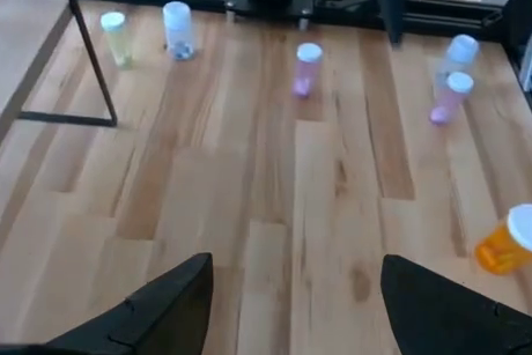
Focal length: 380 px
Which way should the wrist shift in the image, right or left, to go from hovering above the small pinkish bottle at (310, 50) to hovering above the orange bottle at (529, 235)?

Right

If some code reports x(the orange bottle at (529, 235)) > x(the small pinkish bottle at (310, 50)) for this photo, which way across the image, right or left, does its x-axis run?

Right

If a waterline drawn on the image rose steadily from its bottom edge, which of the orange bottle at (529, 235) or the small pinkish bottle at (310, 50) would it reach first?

The orange bottle

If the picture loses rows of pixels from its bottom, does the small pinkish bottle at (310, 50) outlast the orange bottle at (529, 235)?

Yes

